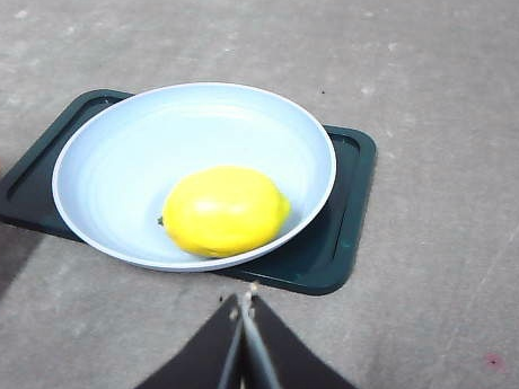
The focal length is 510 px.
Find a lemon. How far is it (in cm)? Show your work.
Location: (223, 211)
Edges: (164, 228), (281, 193)
Size in the image = sqrt((281 - 164)^2 + (228 - 193)^2) = 122 px
Real size: about 7.3 cm
Depth = focal length * real size / size in the image = 510 * 7.3 / 122 = 30.5 cm
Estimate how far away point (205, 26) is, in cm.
55.6
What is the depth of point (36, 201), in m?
0.377
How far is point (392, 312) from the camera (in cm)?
30.5
